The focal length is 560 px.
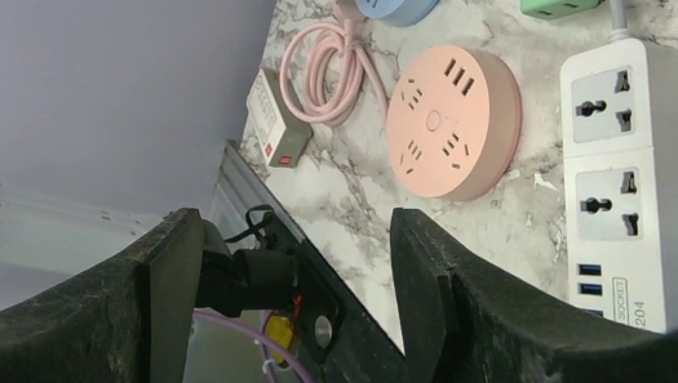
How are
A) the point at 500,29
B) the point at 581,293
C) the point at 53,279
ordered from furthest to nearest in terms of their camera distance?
the point at 53,279
the point at 500,29
the point at 581,293

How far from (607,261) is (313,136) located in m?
0.373

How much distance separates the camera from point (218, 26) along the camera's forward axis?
2.429ft

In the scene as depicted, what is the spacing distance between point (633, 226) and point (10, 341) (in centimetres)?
26.8

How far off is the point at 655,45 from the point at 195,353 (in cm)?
77.9

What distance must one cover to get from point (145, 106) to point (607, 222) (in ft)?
2.052

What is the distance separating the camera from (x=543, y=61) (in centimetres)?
35.0

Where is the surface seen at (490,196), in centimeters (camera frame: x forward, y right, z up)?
(38.3, 10.2, -0.3)

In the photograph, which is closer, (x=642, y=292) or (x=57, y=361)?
(x=57, y=361)

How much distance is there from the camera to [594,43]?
1.045 ft

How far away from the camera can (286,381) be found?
0.609 m

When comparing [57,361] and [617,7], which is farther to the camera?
[617,7]

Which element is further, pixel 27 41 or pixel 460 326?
pixel 27 41

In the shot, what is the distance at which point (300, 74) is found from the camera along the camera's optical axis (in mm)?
636

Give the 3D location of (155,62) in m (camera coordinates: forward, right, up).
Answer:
(0.724, -0.244, 0.172)

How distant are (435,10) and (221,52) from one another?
402 millimetres

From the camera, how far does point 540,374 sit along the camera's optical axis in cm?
5.6

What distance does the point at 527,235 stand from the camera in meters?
0.355

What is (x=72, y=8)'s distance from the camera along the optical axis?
0.651 metres

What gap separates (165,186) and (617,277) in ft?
2.184

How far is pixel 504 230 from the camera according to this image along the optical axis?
37.0cm

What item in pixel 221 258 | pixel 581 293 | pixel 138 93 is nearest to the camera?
pixel 581 293

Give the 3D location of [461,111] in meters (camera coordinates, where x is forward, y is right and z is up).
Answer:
(0.368, 0.080, 0.053)
